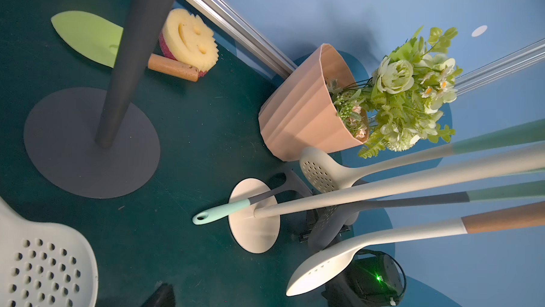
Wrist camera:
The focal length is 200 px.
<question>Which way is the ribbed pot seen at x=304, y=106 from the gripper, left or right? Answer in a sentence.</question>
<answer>To center on the ribbed pot seen at x=304, y=106, the arm must translate right.</answer>
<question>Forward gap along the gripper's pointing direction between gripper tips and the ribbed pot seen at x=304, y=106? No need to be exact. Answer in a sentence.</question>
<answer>To be level with the ribbed pot seen at x=304, y=106, the gripper must still advance 0.31 meters.</answer>
